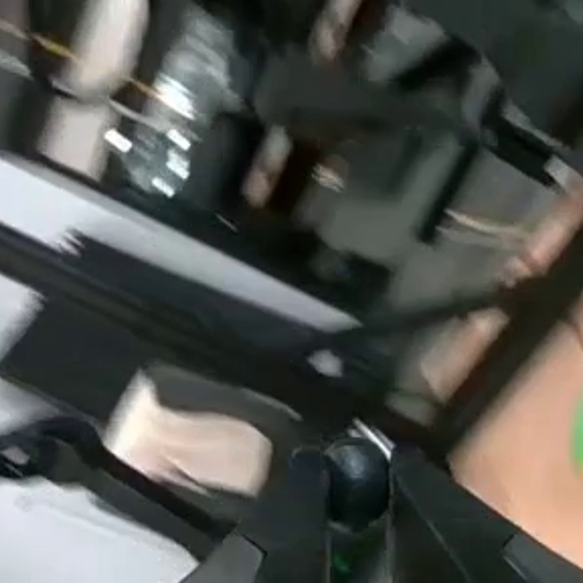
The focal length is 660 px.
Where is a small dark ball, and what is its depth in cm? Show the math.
Position in the image: (353, 480)
Opposite edges: (354, 437), (361, 528)
Apparent size = sqrt((361 - 354)^2 + (528 - 437)^2) = 91 px
True size: about 1.4 cm
Distance = focal length * true size / apparent size = 660 * 1.4 / 91 = 10.2 cm
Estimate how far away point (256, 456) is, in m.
1.818
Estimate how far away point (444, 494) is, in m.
0.085
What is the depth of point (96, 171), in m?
2.610
